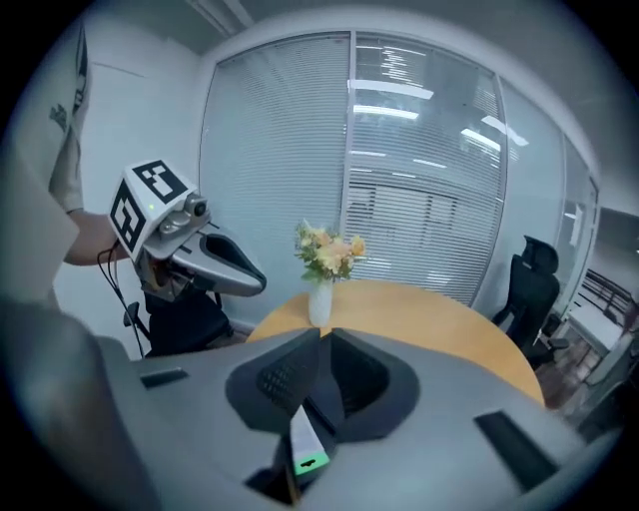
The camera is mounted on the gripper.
For the spot at pixel <332, 312> and the spot at pixel <434, 211>, which is farther from the camera? Tell me briefly. Answer: Probably the spot at pixel <434, 211>.
For this image, determine the depth of the spot at pixel <283, 330>. Tell me briefly. Answer: About 45.3 cm.
camera to the spot at pixel <221, 199> distance pls
Answer in a sentence. Answer: I'd say 91.0 cm.
